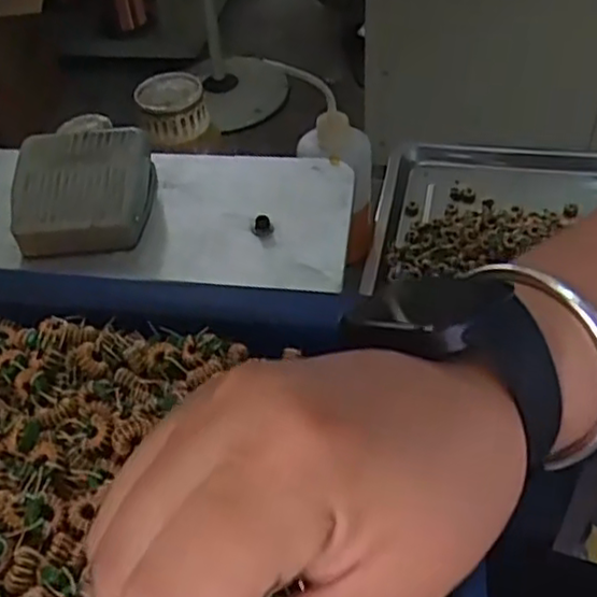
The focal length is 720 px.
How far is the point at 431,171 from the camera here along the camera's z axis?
33.91 inches

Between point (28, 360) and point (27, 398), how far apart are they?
18 millimetres

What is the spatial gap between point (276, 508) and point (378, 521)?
0.93 inches

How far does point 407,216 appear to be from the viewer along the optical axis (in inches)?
31.93

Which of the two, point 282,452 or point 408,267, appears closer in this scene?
point 282,452

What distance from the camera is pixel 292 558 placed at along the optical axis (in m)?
0.142

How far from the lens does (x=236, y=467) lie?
144mm

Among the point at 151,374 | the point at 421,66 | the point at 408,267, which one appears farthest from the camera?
the point at 421,66

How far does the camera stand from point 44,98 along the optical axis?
6.165ft

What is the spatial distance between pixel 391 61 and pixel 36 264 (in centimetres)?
119.8

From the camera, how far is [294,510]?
0.464 feet

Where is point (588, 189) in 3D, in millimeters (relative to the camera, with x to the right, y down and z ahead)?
(335, -126, 837)

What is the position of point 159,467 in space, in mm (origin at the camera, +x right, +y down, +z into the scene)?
(-31, 37, 160)

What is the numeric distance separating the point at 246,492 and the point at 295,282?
25.6 centimetres

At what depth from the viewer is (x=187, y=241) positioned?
417mm

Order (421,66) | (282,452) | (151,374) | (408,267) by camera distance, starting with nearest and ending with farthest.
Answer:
(282,452), (151,374), (408,267), (421,66)

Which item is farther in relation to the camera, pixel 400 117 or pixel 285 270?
pixel 400 117

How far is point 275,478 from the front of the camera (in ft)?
0.465

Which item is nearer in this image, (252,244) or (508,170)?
(252,244)

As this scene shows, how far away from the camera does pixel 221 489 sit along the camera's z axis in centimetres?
14.2

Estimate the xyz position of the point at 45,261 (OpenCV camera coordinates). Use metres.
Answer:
(-0.148, -0.021, 0.411)

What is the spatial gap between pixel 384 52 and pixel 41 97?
0.973 metres

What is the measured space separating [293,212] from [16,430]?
207mm
